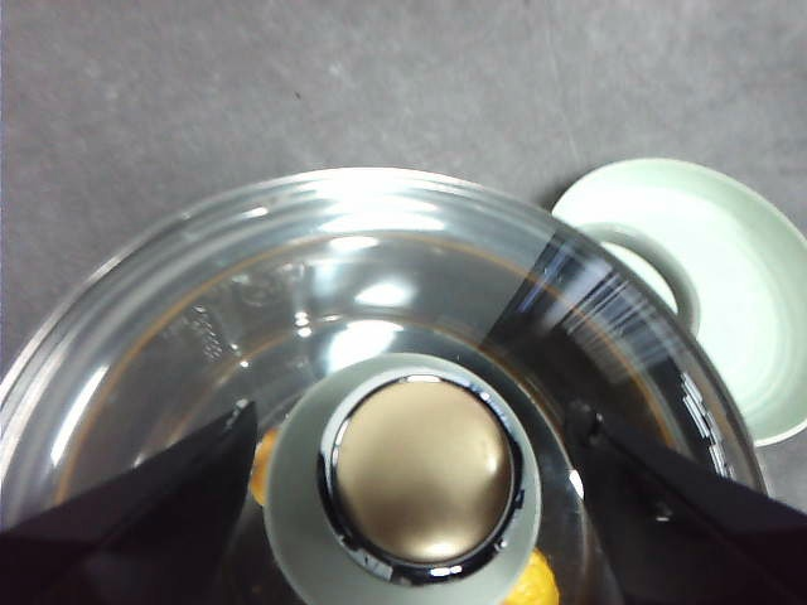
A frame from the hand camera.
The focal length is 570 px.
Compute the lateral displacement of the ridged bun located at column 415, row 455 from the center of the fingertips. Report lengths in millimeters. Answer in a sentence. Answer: The camera can't see the ridged bun from here.
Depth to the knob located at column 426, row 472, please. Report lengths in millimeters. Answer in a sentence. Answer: The knob located at column 426, row 472 sits about 123 millimetres away.
